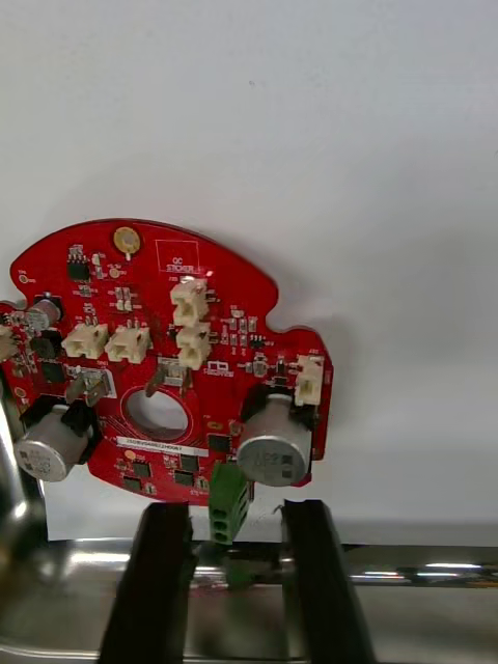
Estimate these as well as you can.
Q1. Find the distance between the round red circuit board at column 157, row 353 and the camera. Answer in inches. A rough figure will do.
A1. The round red circuit board at column 157, row 353 appears at a camera distance of 4 in.

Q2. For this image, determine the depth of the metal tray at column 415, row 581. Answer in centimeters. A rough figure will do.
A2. The camera is separated from the metal tray at column 415, row 581 by 13 cm.

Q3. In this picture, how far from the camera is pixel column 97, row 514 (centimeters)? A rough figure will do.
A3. The depth of pixel column 97, row 514 is 14 cm.

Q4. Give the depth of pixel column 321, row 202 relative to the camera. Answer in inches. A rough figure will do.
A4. Pixel column 321, row 202 has a depth from the camera of 4 in.

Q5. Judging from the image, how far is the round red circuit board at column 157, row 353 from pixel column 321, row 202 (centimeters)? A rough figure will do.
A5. The estimated distance from pixel column 321, row 202 to the round red circuit board at column 157, row 353 is 6 cm.

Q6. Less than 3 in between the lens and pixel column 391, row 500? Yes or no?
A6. no

